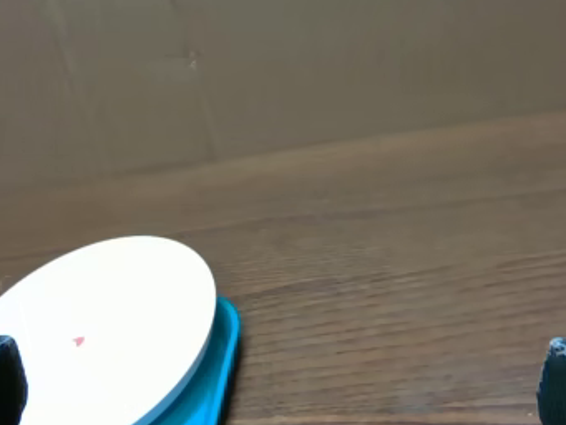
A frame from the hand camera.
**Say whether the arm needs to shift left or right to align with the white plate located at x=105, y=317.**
left

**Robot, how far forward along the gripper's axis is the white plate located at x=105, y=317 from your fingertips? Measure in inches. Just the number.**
9.2

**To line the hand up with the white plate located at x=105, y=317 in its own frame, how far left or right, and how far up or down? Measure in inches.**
5.0 left, then 7.3 down

